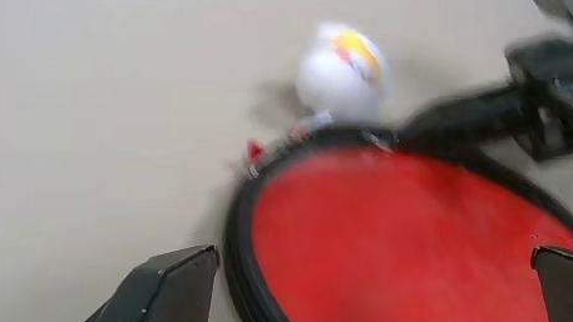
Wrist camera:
What's the small white plush charm's width? Roughly is fine.
Answer: 2 in
